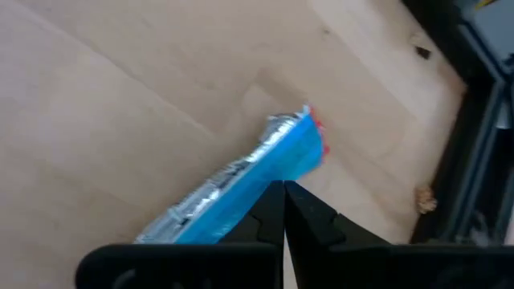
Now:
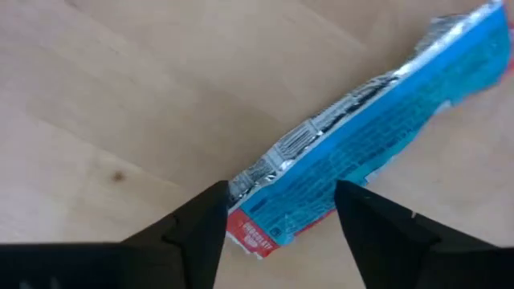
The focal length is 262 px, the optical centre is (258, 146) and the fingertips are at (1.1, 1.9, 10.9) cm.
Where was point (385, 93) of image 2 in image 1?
[241, 178]
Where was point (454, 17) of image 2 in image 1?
[282, 117]
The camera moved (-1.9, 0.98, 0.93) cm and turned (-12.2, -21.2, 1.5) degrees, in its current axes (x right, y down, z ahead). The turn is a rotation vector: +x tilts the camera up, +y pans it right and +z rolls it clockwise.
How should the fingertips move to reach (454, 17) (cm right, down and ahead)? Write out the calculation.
Match in image 1: (282, 117)
Lens distortion: small
With the camera's turn undone = (282, 117) rotated by (12.2, 21.2, -1.5) degrees = (391, 48)
Parallax in x = 391 − 454 = -63 px
Pixels from centre = 391 − 258 = 133 px
Depth = (focal length × move right − pixels from centre × move ahead) ÷ parallax = (262 × (-1.9) − 133 × 0.93) ÷ (-63) = (-497.8 − 123.69) ÷ (-63) = -621.49 ÷ (-63) = 9.9 cm
Right of the camera ≈ 7.5 cm
Down from the camera ≈ -5.0 cm
From the fingertips = (right, down, depth) − fingertips = (7.5, -5.0, 9.9) − (1.1, 1.9, 10.9) = (6.4, -6.9, -1.0) cm
Between the fingers? no
